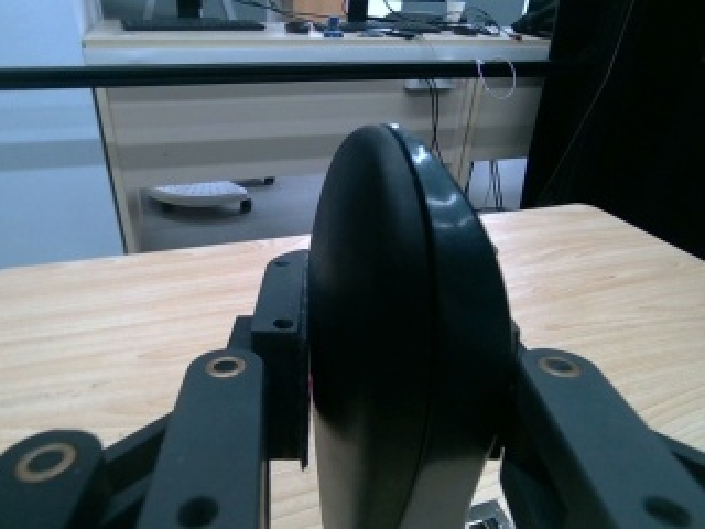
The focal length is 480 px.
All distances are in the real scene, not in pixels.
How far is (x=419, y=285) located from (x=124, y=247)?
156.7 cm

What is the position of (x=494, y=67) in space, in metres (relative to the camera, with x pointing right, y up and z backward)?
(0.374, 0.524, -1.298)

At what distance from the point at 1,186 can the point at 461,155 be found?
1470mm

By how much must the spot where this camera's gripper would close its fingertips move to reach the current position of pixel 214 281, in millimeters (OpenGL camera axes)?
(-144, -10, -376)

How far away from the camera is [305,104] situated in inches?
60.26

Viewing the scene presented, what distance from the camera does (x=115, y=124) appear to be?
4.317 ft

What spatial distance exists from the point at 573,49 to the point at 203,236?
4.557 feet

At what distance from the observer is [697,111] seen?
4.380ft

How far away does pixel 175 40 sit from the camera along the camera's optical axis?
1260mm

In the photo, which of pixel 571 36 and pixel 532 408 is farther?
pixel 571 36

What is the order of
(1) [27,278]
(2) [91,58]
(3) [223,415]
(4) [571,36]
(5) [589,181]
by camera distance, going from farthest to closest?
(5) [589,181] → (4) [571,36] → (2) [91,58] → (1) [27,278] → (3) [223,415]

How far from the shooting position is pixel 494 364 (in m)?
0.073

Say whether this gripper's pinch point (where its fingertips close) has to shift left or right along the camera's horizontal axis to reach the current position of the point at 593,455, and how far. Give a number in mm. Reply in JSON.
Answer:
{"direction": "right", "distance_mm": 28}

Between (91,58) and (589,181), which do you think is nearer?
(91,58)

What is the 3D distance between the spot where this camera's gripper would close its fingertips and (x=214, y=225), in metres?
1.921

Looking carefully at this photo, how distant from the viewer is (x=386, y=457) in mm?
74

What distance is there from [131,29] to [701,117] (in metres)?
1.620

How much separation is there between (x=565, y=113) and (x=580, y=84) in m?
0.088

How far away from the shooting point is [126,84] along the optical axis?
38.78 inches

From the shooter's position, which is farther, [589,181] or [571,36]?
[589,181]

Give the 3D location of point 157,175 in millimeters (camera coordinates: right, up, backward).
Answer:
(-613, 280, -1456)

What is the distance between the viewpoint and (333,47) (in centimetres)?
137.1

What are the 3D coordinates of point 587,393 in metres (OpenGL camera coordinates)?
(0.033, -0.018, -0.071)

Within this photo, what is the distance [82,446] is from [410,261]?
5.0 centimetres

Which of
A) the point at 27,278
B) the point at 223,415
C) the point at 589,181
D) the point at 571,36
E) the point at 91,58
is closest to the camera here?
the point at 223,415

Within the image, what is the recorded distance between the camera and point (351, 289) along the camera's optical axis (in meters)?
0.080

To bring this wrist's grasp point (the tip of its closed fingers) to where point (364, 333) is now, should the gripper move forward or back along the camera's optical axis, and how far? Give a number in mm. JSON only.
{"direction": "back", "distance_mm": 39}
